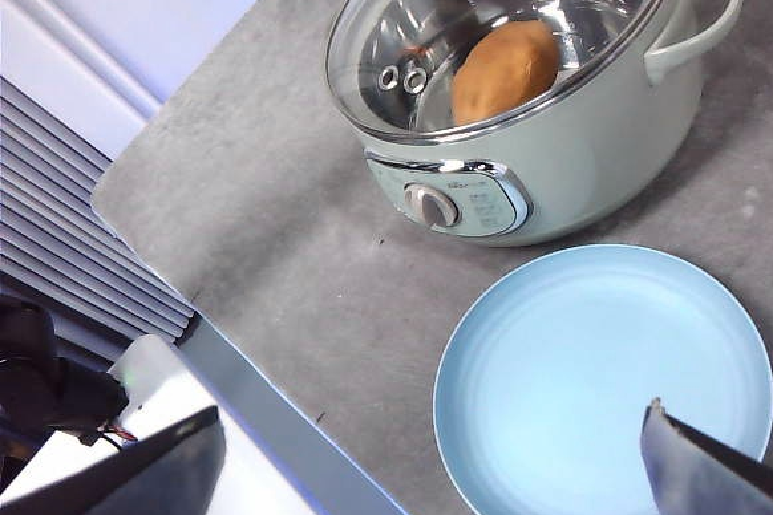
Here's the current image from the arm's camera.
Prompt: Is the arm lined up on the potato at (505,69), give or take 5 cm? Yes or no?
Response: no

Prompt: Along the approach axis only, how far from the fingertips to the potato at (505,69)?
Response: I'd say 316 mm.

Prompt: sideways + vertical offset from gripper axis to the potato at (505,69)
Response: Move 47 mm right and 75 mm up.

